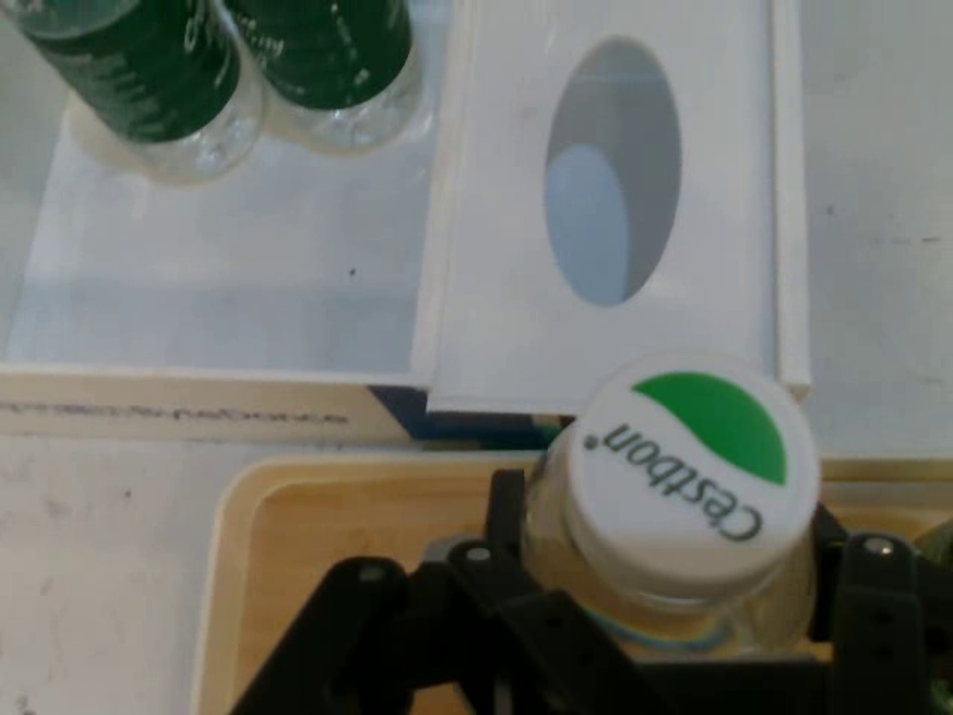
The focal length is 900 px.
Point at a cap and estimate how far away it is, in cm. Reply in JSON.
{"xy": [696, 468], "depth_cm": 13.5}
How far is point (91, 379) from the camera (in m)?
0.275
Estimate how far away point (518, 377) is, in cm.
24.9
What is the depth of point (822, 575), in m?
0.152
